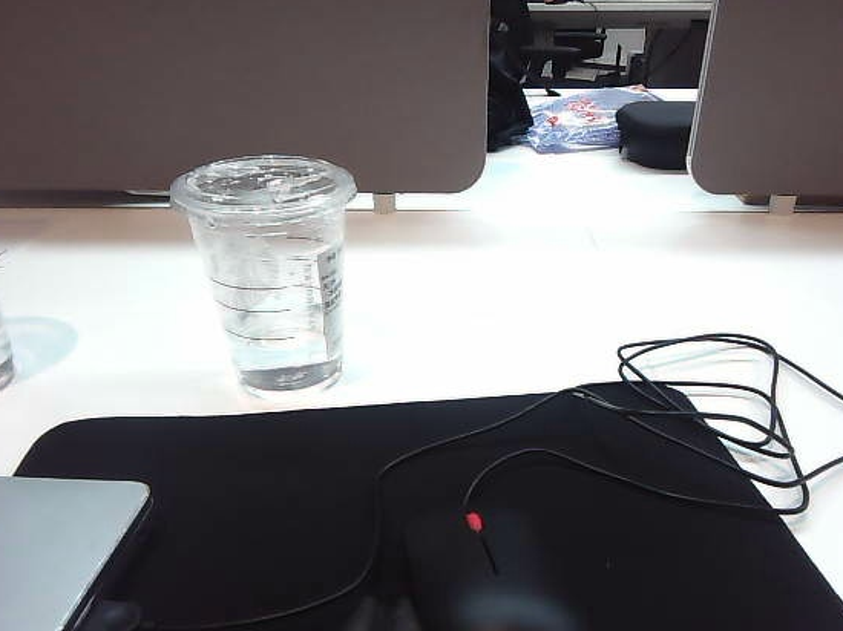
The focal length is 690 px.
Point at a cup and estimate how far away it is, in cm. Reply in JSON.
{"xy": [267, 212], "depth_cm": 34.7}
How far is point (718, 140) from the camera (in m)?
0.668
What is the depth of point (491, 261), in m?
0.602
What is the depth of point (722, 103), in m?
0.650
